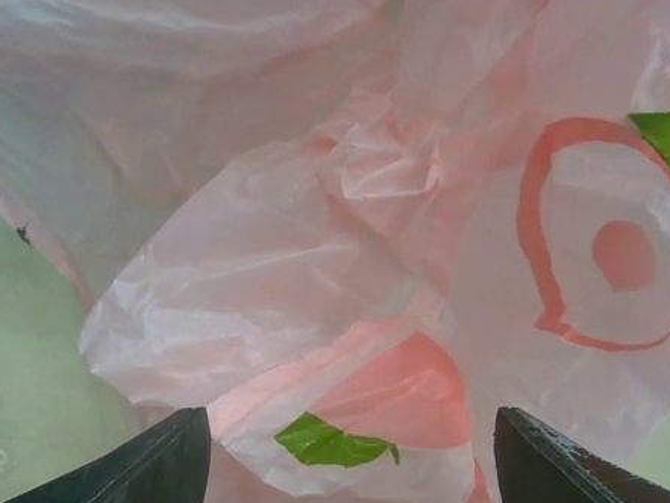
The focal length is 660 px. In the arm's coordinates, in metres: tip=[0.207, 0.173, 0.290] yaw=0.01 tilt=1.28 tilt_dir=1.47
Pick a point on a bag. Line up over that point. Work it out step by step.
Bag: at (372, 440)
Going straight down, the gripper lands at: (331, 443)
Error right in the image ≈ 0.010 m
Error up in the image ≈ 0.002 m
Image right, in the arm's axes = (cos(yaw), sin(yaw)) = (cos(0.01), sin(0.01)) = (1.000, 0.010)
Image up, in the arm's axes = (-sin(yaw), cos(yaw)) = (-0.010, 1.000)
Move = error right * image right + error up * image up = 0.010 * (1.000, 0.010) + 0.002 * (-0.010, 1.000) = (0.010, 0.002) m
Target = tip + move = (0.207, 0.173) + (0.010, 0.002) = (0.217, 0.175) m
Length of the move = sqrt(0.010^2 + 0.002^2) = 0.010 m
Lined up before the move (within 0.02 m)? 0.010 < 0.02, so yes
